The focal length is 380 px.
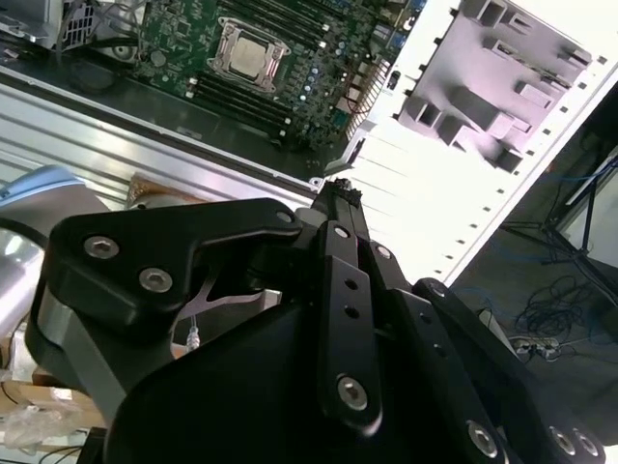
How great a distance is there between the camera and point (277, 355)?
73mm

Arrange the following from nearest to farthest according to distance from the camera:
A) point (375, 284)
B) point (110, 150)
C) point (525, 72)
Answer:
point (375, 284), point (525, 72), point (110, 150)

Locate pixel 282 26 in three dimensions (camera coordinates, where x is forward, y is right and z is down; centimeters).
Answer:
(49.9, -3.4, -26.7)

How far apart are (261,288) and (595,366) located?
2887 mm

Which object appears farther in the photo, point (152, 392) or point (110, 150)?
point (110, 150)

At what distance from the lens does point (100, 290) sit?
0.068m

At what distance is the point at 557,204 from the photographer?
1559 millimetres

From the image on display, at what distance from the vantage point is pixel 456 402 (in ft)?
0.230

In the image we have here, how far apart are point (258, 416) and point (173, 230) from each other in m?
0.046

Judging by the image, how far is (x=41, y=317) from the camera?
7.8 centimetres

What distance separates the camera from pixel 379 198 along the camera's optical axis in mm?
672

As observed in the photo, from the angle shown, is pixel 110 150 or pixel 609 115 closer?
pixel 110 150

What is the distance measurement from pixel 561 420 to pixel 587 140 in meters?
1.721

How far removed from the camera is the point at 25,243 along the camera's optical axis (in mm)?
387

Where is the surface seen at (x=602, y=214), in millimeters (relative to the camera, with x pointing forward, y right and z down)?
(1516, 1180, -63)

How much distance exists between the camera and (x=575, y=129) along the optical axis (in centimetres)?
61.4

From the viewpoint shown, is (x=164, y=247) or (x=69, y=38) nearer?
(x=164, y=247)

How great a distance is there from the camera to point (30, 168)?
0.614 metres

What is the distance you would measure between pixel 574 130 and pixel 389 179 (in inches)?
12.07

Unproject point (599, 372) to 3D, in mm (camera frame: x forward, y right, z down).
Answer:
(2301, 1773, 869)

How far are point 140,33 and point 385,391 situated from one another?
565 millimetres

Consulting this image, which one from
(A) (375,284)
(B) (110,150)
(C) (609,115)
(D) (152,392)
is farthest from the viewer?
(C) (609,115)
